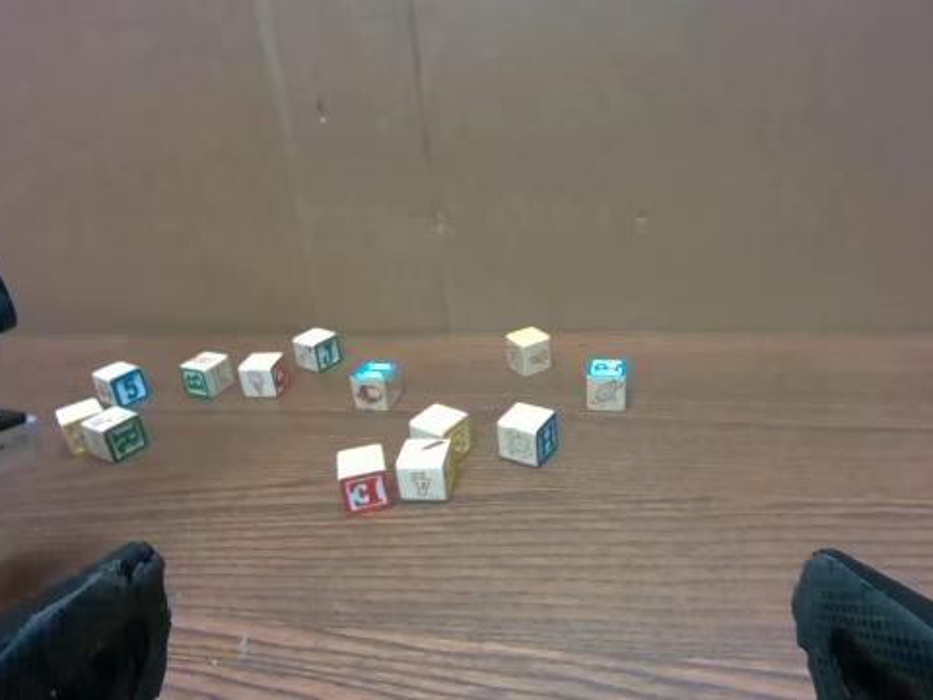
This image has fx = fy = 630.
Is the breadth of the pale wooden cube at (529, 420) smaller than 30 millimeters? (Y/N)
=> N.
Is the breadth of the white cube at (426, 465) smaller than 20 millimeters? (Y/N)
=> N.
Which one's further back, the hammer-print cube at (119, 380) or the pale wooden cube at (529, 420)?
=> hammer-print cube
